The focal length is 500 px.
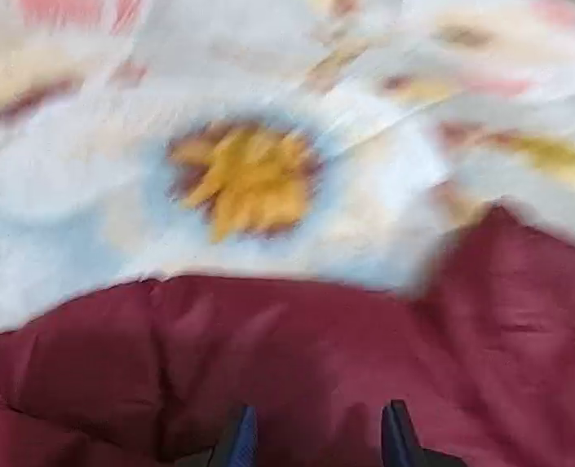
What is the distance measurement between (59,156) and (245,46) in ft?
0.420

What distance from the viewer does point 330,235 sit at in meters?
0.214

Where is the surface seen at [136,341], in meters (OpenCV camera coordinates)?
(-0.048, 0.033, 0.153)

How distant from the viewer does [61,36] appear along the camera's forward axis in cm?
26.6

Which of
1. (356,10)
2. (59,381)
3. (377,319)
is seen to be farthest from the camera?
(356,10)

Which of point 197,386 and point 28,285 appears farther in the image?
point 28,285

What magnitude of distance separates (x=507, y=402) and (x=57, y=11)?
31.7 centimetres

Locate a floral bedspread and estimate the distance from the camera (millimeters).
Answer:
[73, 146], 225 millimeters

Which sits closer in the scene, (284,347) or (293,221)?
(284,347)

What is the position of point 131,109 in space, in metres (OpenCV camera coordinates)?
(-0.079, -0.064, 0.241)

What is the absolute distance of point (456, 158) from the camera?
0.237 metres

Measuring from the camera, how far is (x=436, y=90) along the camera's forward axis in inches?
10.14

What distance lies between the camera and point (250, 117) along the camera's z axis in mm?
242

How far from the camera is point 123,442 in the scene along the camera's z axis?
0.434 feet

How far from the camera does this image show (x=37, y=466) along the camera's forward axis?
0.118 metres

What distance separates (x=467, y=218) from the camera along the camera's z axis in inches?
8.79

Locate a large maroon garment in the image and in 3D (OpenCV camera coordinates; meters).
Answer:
[522, 374], at (0.084, 0.049, 0.160)

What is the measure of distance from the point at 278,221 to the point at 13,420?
13.3 cm

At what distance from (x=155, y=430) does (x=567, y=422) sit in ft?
0.464
